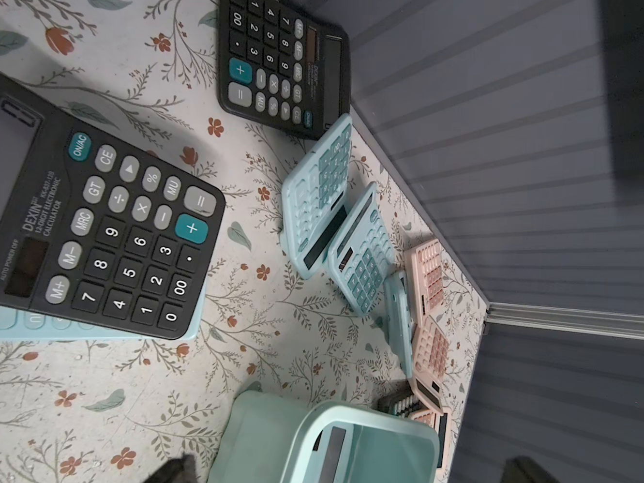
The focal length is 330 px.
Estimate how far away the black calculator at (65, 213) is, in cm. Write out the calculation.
Physical size ≈ 11.6 cm
Edge pixels: (40, 313), (89, 125)
Apparent size = √((89 − 40)² + (313 − 125)²) = 194 px
Depth = focal length × physical size / apparent size = 330 × 11.6 / 194 = 19.7 cm
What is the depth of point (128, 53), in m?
0.27
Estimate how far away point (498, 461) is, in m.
0.73
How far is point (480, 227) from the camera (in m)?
0.61
